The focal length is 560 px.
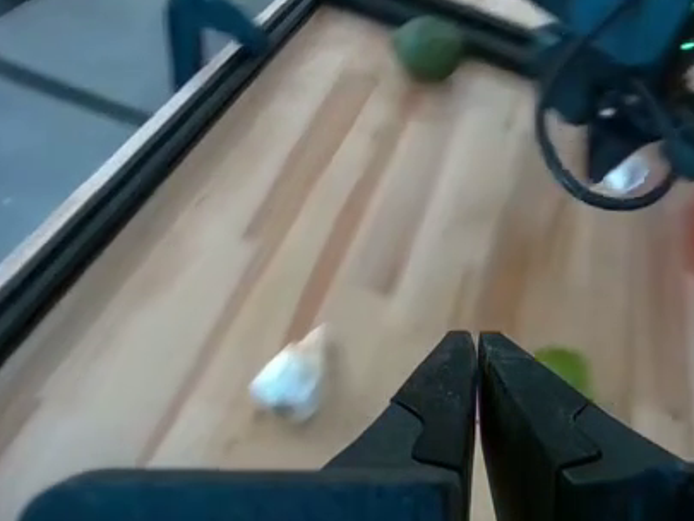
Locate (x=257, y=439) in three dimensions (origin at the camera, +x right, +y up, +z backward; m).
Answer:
(-0.048, -0.098, -0.314)

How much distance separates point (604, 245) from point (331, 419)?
10.61 inches

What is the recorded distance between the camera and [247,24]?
0.491m

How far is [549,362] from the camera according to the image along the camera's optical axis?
0.318 m

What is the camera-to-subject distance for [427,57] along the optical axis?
52.0cm

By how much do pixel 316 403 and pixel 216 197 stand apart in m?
0.177

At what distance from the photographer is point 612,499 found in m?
0.044

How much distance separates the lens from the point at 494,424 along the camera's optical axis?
3.22 inches

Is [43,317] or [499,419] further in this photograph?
[43,317]

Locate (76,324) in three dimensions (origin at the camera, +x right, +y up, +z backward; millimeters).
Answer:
(-154, -37, -344)

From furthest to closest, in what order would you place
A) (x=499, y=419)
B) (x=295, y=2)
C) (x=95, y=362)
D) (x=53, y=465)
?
(x=295, y=2) > (x=95, y=362) > (x=53, y=465) > (x=499, y=419)

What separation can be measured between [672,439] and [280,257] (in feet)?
0.951

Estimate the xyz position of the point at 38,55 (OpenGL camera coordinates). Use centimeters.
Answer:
(-93.1, 62.7, -184.3)

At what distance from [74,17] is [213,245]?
196.0 cm

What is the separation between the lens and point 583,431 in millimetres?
62

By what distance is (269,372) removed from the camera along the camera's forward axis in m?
0.307

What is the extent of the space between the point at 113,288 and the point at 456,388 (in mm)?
325

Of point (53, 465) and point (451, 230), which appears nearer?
point (53, 465)

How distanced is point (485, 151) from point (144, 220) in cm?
28.5

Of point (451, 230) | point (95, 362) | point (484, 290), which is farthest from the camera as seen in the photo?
point (451, 230)

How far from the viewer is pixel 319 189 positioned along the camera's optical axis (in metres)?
0.435

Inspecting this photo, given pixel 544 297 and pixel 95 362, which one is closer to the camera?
pixel 95 362

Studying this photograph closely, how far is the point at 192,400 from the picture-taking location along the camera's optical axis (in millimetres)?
324
